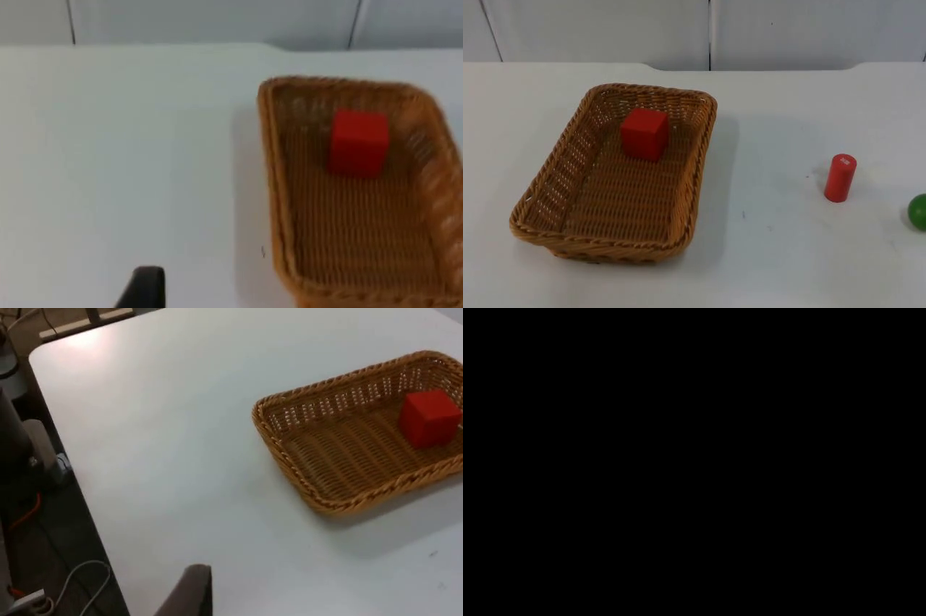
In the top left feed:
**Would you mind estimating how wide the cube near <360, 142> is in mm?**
53mm.

